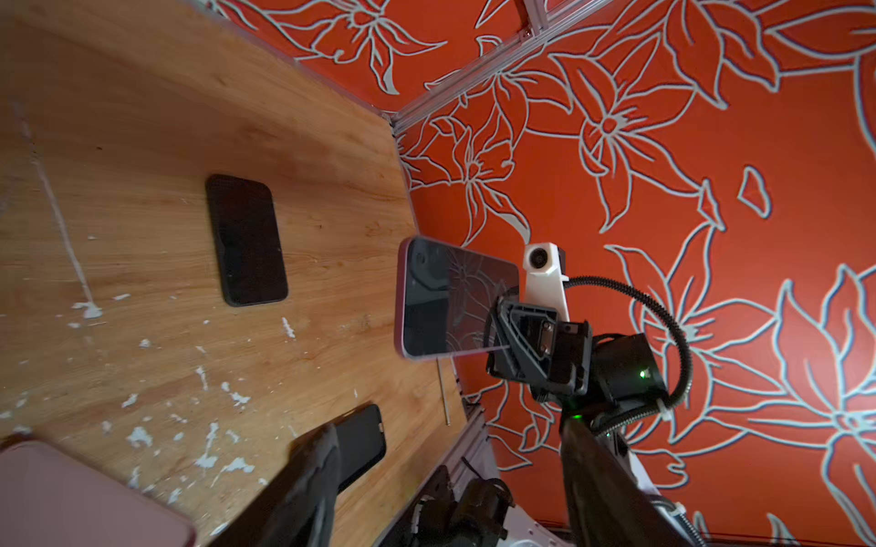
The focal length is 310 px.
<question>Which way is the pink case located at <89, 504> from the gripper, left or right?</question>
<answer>Left</answer>
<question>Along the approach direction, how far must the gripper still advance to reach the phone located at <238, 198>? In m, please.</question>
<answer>About 0.313 m</answer>
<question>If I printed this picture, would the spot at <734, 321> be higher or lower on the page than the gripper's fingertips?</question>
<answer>Higher</answer>
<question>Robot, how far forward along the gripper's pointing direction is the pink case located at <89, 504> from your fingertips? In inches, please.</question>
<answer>About 2.7 in</answer>
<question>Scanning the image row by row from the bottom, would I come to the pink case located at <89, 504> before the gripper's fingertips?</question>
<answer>Yes</answer>
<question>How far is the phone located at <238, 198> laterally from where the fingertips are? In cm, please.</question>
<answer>Left 25.0 cm</answer>
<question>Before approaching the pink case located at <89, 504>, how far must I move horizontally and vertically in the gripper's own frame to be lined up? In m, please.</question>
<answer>Left 0.259 m and down 0.161 m</answer>
